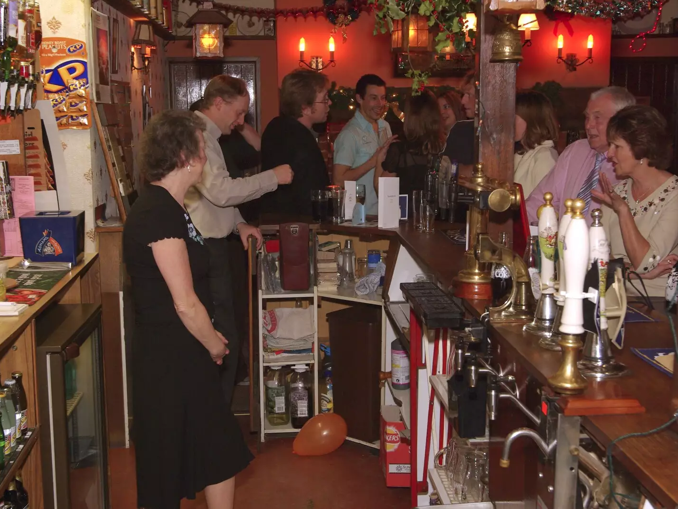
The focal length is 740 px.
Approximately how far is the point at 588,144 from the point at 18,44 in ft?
8.50

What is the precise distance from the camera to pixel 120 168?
14.3 feet

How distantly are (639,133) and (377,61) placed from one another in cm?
694

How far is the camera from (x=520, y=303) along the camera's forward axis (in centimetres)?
216

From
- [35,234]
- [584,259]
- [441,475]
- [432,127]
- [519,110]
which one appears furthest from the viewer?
[432,127]

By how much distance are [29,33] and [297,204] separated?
6.20 ft

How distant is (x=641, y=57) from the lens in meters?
9.80

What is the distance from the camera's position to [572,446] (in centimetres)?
155

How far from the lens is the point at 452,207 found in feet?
13.0

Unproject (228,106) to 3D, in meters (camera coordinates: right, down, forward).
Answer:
(-0.62, -0.82, 4.10)

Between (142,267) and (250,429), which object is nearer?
(142,267)

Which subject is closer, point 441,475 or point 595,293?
point 595,293

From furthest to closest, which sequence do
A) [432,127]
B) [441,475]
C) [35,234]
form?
[432,127] → [35,234] → [441,475]

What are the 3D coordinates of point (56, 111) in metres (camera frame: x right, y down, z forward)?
(-1.48, -0.75, 3.88)

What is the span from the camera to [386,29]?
8248 millimetres

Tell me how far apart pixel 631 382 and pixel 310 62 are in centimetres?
809

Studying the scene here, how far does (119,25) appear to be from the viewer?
5.10 meters

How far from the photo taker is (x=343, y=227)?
166 inches

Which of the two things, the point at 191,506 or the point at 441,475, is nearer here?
the point at 441,475

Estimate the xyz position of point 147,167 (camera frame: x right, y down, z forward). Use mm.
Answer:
(-725, -328, 2798)

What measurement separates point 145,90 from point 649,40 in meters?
6.76

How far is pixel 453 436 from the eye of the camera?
2717 millimetres

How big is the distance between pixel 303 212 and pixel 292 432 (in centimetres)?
136
